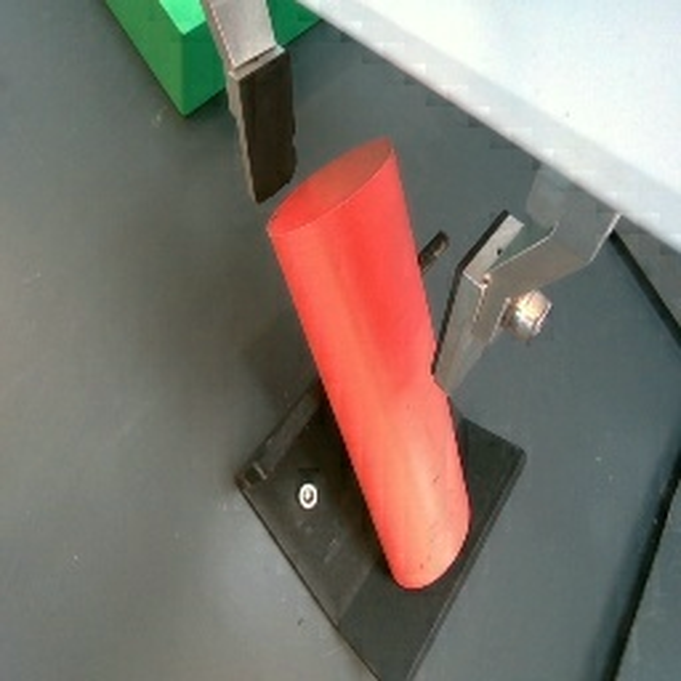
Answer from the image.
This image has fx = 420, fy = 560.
depth reading for the surface at [179, 43] (centimeters) = 21
the surface at [490, 456] → the surface at [144, 456] length (centimeters) = 19
the surface at [408, 482] z distance from camera (centimeters) = 18
